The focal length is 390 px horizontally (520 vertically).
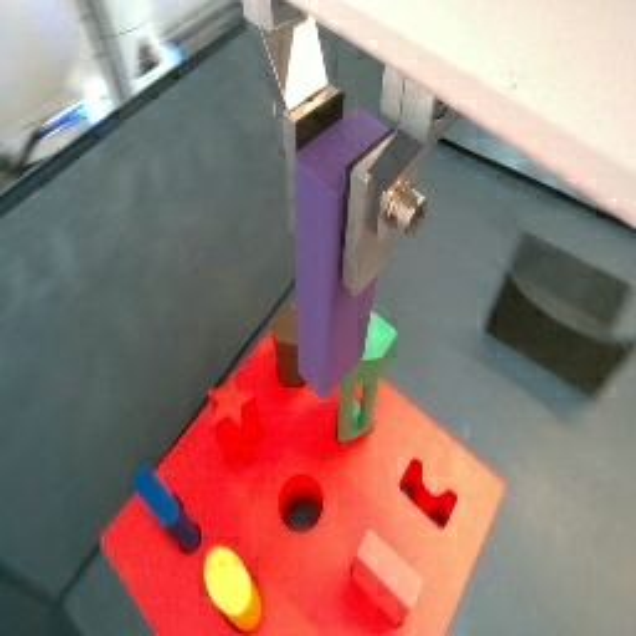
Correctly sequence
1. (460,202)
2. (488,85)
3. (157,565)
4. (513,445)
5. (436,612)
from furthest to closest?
(460,202) → (513,445) → (157,565) → (436,612) → (488,85)

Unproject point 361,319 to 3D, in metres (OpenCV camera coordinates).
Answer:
(0.025, -0.001, 0.190)

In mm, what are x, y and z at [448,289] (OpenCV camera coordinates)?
(168, -29, 474)

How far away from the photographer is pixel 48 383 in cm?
32.6

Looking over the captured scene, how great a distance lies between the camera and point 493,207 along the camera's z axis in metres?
0.540

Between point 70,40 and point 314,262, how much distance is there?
0.843 metres

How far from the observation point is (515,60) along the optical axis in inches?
2.53

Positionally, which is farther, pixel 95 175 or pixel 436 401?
pixel 436 401

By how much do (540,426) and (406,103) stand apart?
375 mm

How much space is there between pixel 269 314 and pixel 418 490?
0.221 m

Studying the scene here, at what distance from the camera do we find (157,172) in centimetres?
38.6

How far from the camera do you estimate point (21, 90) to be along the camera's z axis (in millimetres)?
714

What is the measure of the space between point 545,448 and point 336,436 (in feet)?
0.696

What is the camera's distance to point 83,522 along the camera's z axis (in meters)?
0.337

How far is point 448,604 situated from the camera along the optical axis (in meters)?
0.274

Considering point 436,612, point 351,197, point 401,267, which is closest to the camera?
point 351,197

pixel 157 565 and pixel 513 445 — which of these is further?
pixel 513 445

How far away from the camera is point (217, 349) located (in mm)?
417

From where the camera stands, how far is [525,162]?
1.827ft

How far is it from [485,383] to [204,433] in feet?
0.947

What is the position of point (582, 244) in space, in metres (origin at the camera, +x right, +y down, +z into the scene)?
(0.353, -0.074, 0.500)

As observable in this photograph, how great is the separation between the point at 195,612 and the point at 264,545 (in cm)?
5.9
